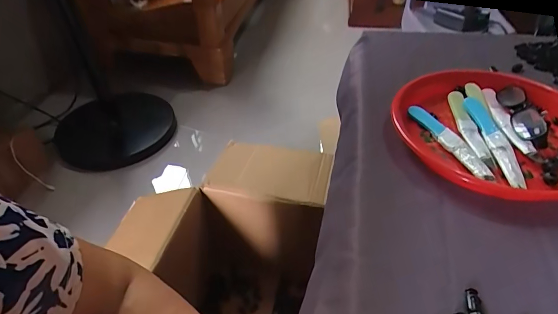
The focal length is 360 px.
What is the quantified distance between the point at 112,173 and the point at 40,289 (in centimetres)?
104.8

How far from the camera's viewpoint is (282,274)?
0.822 m

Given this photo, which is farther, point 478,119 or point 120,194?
point 120,194

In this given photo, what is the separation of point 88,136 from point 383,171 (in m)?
1.186

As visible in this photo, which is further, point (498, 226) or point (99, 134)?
point (99, 134)

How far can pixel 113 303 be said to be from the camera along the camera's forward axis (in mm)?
271

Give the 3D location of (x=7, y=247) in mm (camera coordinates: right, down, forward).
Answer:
(-151, 50, 198)

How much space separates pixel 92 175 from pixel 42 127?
1.070 ft

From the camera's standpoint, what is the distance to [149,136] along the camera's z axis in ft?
4.232

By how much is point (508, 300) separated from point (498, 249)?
2.12 inches

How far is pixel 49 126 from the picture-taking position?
1.297 meters

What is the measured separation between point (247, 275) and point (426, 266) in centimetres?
59.3

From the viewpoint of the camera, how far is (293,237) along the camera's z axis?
2.503 ft

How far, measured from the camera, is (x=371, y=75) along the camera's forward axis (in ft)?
2.192

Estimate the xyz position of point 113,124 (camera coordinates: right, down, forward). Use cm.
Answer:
(-58.1, -11.4, 124.7)

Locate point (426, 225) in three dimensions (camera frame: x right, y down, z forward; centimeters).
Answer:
(15.1, 7.1, 36.6)

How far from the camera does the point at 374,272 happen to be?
1.087 feet

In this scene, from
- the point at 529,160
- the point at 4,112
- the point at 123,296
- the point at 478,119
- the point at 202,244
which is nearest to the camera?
the point at 123,296

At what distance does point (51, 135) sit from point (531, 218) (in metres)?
1.453

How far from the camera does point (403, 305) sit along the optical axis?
1.002ft

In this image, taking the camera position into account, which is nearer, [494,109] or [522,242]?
[522,242]

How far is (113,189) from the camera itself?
1.162m

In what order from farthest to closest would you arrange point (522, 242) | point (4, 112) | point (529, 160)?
point (4, 112) > point (529, 160) > point (522, 242)
